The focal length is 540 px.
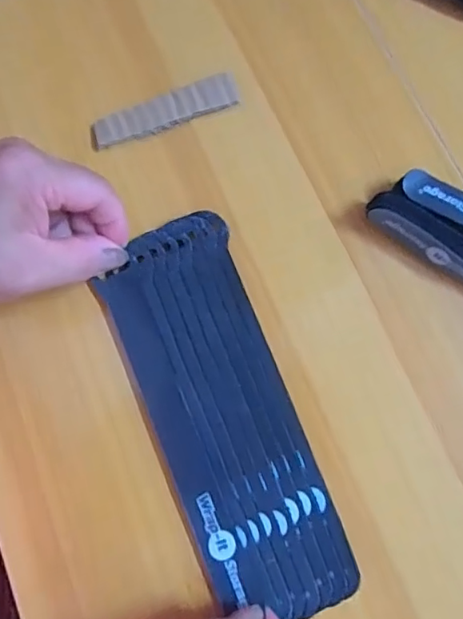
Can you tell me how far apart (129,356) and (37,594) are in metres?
0.12

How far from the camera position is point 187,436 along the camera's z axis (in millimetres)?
291

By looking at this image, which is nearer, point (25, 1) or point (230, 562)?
point (230, 562)

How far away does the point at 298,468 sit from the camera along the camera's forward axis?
280mm

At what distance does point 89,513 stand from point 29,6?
30.2 cm

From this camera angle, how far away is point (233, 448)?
0.29m

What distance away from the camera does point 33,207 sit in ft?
0.83

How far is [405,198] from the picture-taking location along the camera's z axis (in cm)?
27.3

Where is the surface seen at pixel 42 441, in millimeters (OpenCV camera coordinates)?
(-102, 70, 316)

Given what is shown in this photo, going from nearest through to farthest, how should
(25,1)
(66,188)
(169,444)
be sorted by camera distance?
(66,188) < (169,444) < (25,1)

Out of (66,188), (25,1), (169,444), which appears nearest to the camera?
(66,188)

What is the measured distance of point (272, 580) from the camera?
0.892 ft

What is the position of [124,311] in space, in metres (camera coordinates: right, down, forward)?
(-0.057, 0.000, 0.301)

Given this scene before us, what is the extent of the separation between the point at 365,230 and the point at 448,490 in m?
0.14

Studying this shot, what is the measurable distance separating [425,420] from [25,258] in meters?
0.21

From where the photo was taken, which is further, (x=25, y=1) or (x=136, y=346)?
(x=25, y=1)

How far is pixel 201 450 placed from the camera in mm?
289

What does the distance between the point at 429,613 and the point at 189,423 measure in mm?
146

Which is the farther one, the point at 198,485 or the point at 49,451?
the point at 49,451

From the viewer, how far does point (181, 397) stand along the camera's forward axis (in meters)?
0.30

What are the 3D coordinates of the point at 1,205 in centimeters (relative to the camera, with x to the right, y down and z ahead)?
(-10.1, -4.7, 24.5)

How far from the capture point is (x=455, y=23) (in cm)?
30.7

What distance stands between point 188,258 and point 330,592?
176 mm
